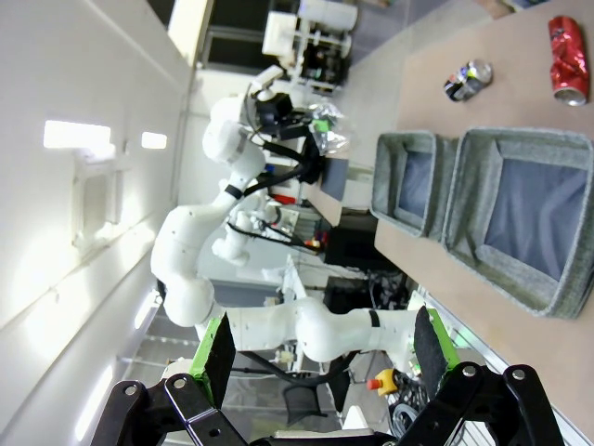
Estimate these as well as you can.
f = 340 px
The point at <19, 236> appears at a camera distance of 1.64 m.
The point at <40, 47> appears at a camera distance of 1.52 m.
The straight-line distance between the point at <19, 236> and the point at <40, 47> is 1.23 m.
The point at <377, 47> is at a depth of 3.63 m.
